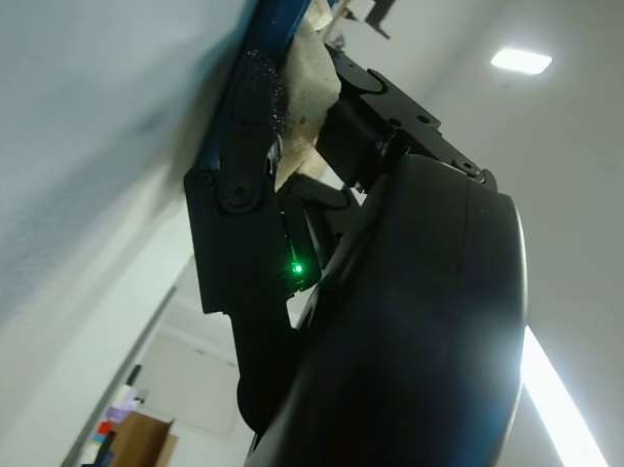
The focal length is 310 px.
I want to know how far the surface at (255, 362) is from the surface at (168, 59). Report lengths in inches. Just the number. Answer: 2.8
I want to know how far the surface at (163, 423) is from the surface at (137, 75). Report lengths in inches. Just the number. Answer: 135.5
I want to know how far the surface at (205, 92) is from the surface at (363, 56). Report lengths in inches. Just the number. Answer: 164.8
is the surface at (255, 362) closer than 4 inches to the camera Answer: yes
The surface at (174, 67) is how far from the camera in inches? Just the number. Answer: 2.9
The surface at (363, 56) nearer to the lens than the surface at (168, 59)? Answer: no
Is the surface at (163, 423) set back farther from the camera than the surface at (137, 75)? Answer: yes
